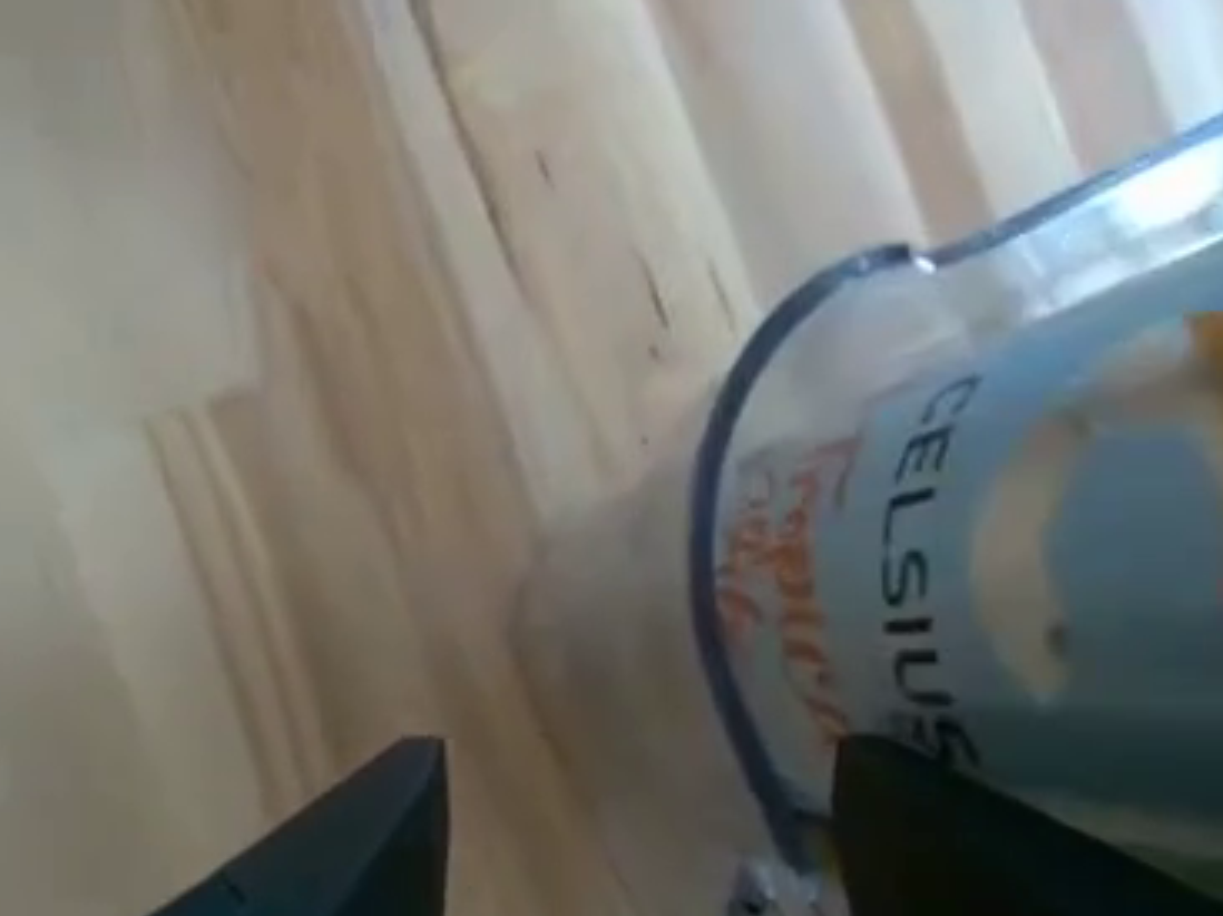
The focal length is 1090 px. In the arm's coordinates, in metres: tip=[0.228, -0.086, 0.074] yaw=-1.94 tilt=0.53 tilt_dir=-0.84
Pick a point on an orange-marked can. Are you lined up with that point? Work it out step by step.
Orange-marked can: at (1137, 559)
Where the gripper would land: (490, 750)
Gap right in the picture: about 0.023 m
Gap up in the picture: about 0.018 m
Picture right, in the arm's axes = (cos(yaw), sin(yaw)) = (cos(-1.94), sin(-1.94)) = (-0.361, -0.933)
Picture up, in the arm's axes = (-sin(yaw), cos(yaw)) = (0.933, -0.361)
Move = gap right * picture right + gap up * picture up = 0.023 * (-0.361, -0.933) + 0.018 * (0.933, -0.361) = (0.008, -0.028) m
Target = tip + move = (0.228, -0.086) + (0.008, -0.028) = (0.236, -0.114) m
Length of the move = sqrt(0.008^2 + (-0.028)^2) = 0.029 m
Lined up (within 0.02 m)? 0.029 >= 0.02, so no
